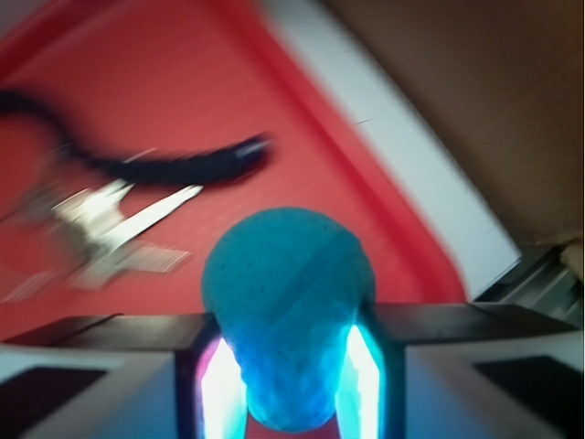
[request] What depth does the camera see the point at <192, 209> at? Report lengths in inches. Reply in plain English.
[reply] Looking through the camera, the point at <192, 209> is about 6.1 in away.
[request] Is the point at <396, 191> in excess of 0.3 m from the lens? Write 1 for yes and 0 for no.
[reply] 0
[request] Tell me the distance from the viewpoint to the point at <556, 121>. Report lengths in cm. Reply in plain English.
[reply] The point at <556, 121> has a depth from the camera of 11.3 cm.
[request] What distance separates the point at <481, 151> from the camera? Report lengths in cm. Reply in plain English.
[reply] From where the picture was taken, the point at <481, 151> is about 15.6 cm away.
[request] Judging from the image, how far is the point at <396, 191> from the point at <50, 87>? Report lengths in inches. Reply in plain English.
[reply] A straight line from the point at <396, 191> to the point at <50, 87> would be 8.1 in long.
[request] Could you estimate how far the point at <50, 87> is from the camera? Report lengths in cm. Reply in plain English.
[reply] The distance from the camera to the point at <50, 87> is 16.8 cm.
